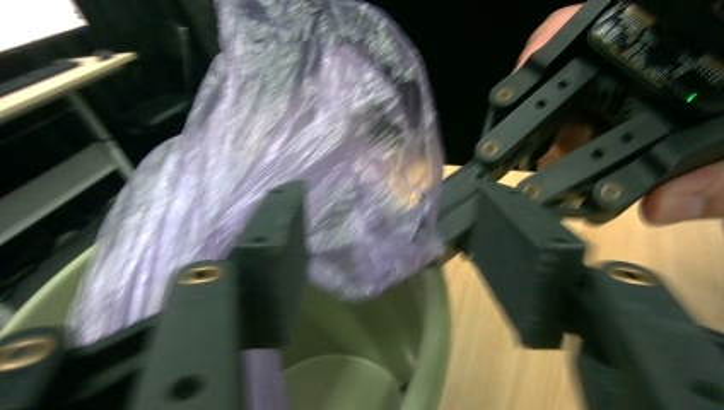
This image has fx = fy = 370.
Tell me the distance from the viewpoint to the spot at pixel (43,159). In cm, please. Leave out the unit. 170
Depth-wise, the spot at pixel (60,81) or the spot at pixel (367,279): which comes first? spot at pixel (367,279)
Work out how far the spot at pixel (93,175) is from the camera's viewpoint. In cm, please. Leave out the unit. 173
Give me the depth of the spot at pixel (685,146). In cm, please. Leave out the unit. 13
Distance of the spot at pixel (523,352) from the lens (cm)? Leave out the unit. 31
